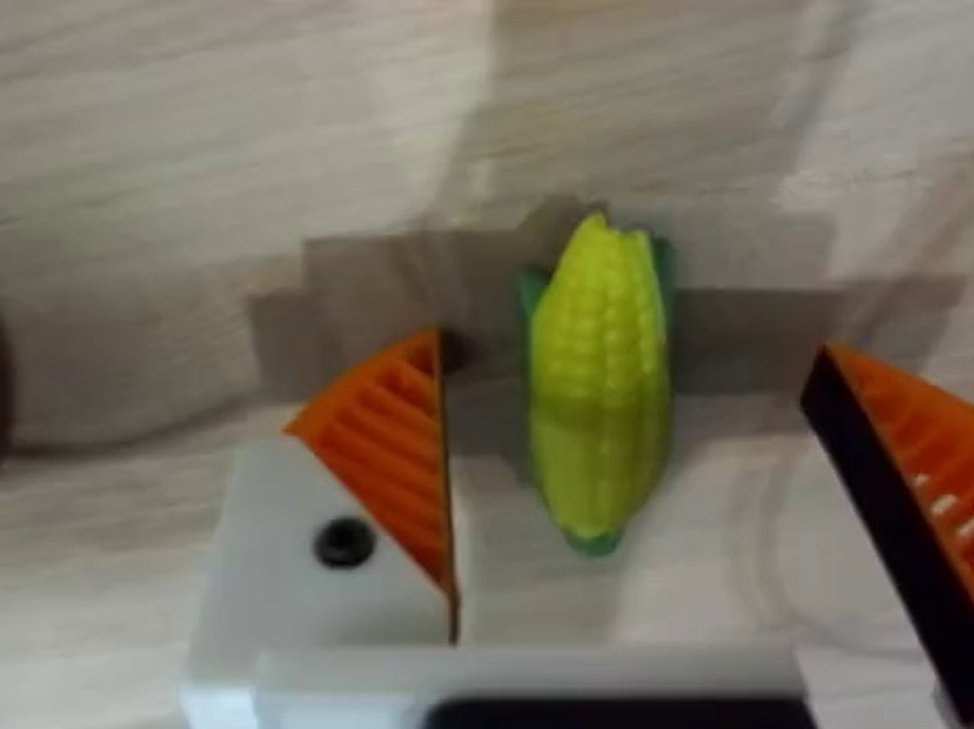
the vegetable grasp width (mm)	34
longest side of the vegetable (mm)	91
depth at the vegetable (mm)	183
